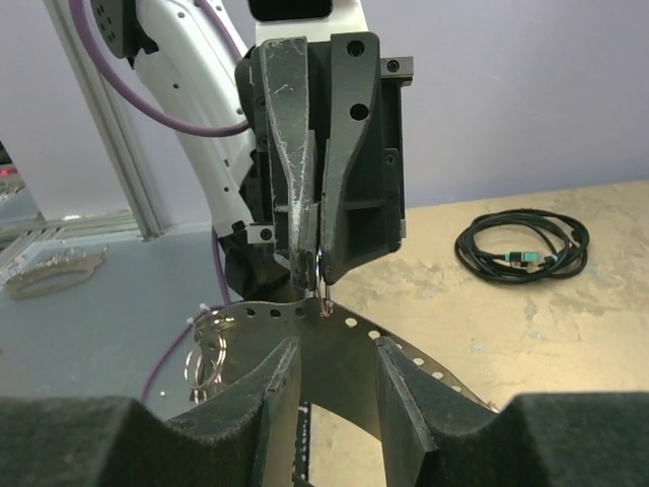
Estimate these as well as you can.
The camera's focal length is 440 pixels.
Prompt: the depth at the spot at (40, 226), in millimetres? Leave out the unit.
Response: 1022

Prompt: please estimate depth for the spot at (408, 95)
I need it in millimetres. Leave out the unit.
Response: 688

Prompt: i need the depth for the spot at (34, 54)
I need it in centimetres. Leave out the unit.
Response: 78.5

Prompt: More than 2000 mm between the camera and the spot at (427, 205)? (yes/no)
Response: no

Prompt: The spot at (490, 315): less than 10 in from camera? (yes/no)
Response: no

